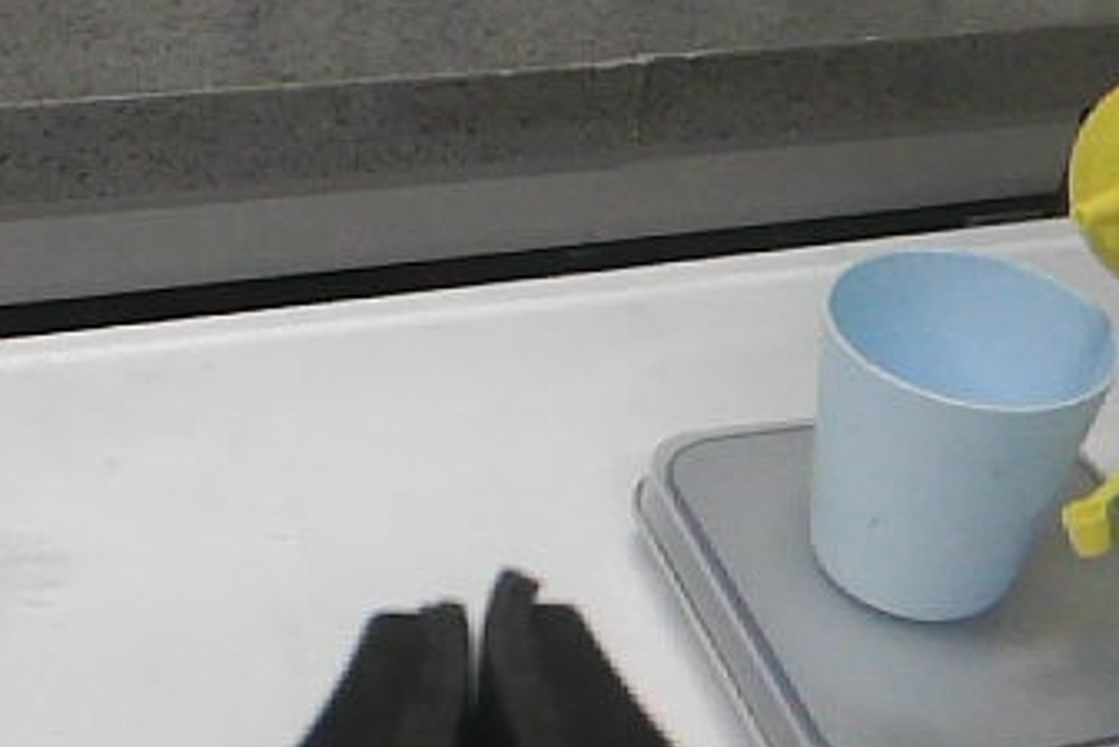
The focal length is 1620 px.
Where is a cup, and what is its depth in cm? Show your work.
Location: (967, 370)
Edge pixels: (941, 618), (977, 255)
Size in the image = √((977 − 941)² + (618 − 255)²) = 365 px
True size ≈ 10.0 cm
Depth = focal length × true size ÷ size in the image = 1620 × 10.0 ÷ 365 = 44.4 cm
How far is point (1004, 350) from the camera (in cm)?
44.9
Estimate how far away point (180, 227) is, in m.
0.608
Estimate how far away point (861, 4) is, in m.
0.669
